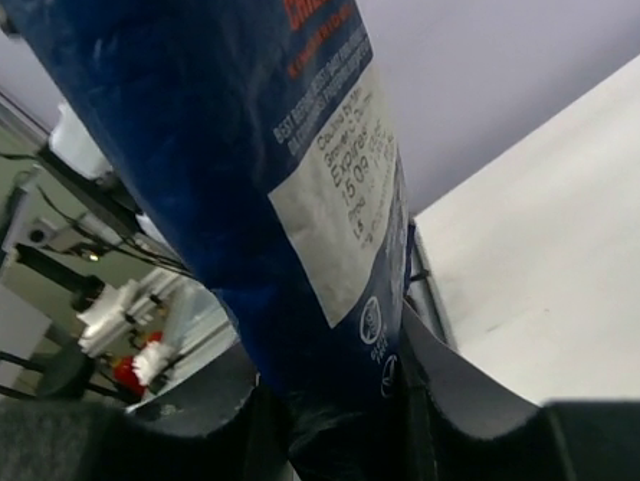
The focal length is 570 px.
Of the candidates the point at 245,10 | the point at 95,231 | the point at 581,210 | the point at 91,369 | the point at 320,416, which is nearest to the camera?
the point at 245,10

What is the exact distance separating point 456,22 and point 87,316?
116.3cm

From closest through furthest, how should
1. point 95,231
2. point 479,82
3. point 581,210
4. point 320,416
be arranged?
1. point 320,416
2. point 581,210
3. point 479,82
4. point 95,231

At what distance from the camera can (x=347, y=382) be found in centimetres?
8.6

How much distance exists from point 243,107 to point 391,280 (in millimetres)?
50

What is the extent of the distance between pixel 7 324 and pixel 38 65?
184.4 cm

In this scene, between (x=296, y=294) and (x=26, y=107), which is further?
(x=26, y=107)

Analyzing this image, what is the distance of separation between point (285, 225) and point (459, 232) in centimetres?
66.9

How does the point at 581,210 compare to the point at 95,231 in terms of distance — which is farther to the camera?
the point at 95,231

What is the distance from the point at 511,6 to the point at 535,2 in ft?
0.106

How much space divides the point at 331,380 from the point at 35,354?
2.527 m

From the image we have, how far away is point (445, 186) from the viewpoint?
84.2 centimetres

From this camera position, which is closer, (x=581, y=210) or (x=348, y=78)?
(x=348, y=78)

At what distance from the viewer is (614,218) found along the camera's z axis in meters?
0.542

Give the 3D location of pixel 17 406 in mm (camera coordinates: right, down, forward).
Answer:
(-19, 10, 36)

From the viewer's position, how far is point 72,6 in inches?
2.01

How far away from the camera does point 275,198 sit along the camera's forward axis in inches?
2.60

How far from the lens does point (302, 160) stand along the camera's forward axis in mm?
72

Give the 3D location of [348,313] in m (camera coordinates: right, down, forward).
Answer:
(0.004, 0.010, 0.081)

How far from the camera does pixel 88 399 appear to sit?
2.241 m

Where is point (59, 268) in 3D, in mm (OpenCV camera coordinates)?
(-621, 67, 1374)

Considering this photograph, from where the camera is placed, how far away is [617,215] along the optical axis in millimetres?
542

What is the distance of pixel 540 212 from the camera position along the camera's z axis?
24.73 inches
